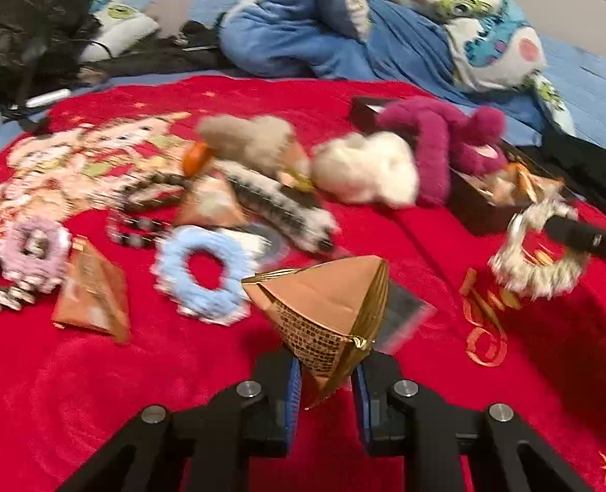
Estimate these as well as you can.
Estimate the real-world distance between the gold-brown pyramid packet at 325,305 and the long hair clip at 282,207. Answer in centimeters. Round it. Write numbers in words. fifteen centimetres
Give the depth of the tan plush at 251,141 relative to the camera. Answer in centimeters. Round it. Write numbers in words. twenty-six centimetres
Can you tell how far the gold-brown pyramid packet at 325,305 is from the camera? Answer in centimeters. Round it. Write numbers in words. nine centimetres
